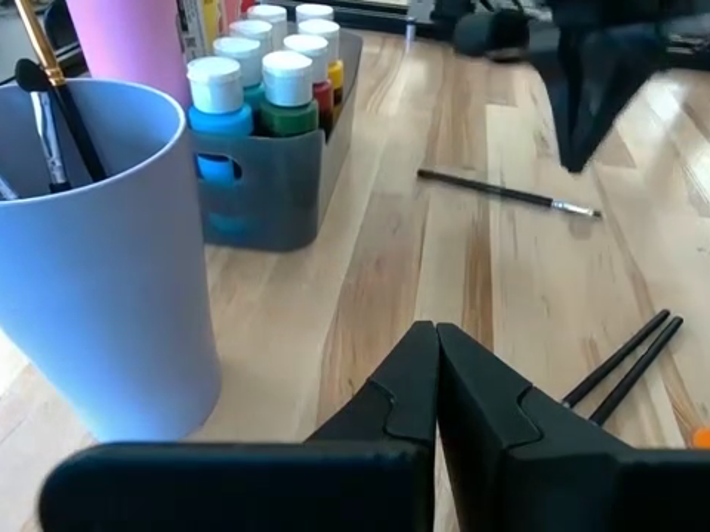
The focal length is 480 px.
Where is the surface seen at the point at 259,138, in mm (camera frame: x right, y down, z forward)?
(-49, -66, 250)

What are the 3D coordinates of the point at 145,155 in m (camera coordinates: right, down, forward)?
(-0.075, -0.040, 0.178)

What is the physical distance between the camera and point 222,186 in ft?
0.89

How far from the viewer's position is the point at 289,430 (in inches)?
8.43

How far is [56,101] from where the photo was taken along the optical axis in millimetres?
165

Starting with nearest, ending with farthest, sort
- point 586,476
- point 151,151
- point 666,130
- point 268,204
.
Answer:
point 586,476 < point 151,151 < point 268,204 < point 666,130

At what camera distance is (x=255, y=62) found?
28.1 cm

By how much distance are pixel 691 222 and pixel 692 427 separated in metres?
0.19

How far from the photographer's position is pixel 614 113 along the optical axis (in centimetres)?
28.2

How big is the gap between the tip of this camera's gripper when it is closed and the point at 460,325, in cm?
15.9

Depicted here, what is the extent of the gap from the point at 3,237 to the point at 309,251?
0.19 metres

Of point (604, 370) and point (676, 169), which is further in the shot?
point (676, 169)

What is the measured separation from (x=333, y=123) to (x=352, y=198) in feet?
0.20

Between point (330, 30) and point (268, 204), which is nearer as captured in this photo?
point (268, 204)

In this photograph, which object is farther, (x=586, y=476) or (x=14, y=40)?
(x=14, y=40)

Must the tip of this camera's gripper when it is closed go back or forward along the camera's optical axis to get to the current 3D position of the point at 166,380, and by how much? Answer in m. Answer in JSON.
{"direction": "forward", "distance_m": 0.076}

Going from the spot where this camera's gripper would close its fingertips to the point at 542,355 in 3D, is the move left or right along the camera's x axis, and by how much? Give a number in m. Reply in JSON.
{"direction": "right", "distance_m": 0.081}

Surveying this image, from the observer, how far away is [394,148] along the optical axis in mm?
412

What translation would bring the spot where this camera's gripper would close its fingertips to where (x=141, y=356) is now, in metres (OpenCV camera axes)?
(-0.091, 0.011, 0.060)

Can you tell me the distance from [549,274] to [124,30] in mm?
269

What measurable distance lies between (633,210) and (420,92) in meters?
0.26

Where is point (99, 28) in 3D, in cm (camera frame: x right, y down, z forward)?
(-12.3, -11.5, 24.0)

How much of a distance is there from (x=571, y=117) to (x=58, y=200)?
0.28 metres

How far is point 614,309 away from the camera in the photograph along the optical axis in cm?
27.3

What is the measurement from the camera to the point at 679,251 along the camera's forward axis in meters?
0.32

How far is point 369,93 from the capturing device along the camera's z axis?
499 millimetres

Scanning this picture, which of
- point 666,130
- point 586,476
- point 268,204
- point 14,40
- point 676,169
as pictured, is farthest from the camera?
point 14,40
